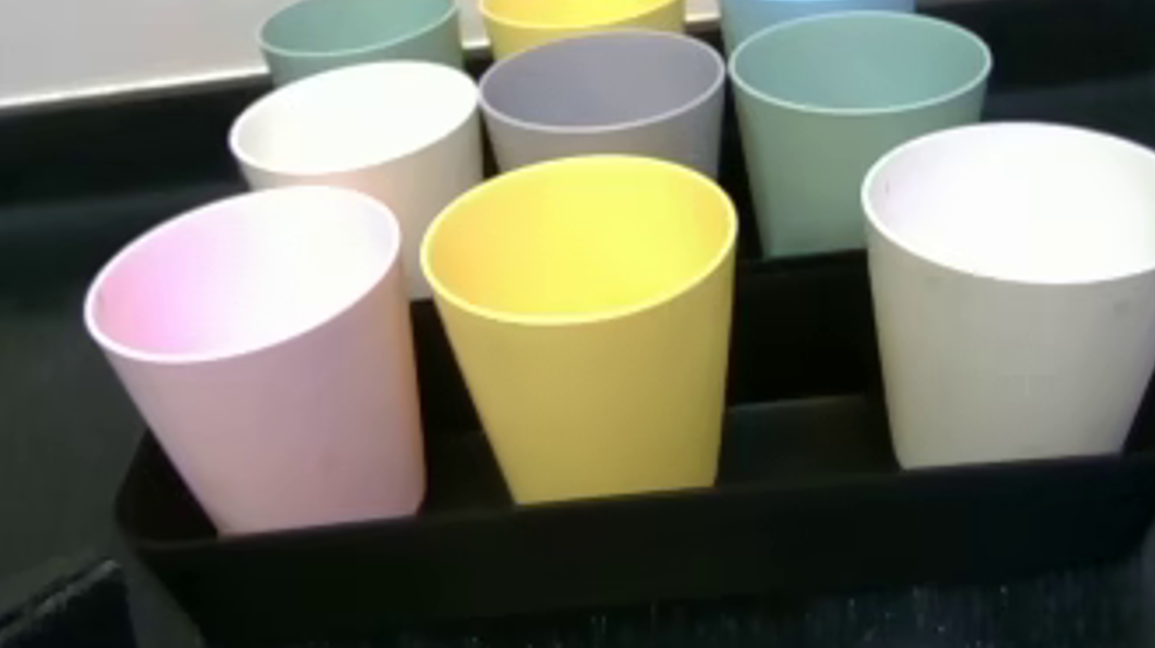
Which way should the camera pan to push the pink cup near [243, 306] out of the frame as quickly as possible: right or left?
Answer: Right
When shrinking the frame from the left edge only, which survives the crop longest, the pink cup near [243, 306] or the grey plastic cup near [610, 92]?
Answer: The grey plastic cup
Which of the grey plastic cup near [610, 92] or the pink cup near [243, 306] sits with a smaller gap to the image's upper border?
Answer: The grey plastic cup
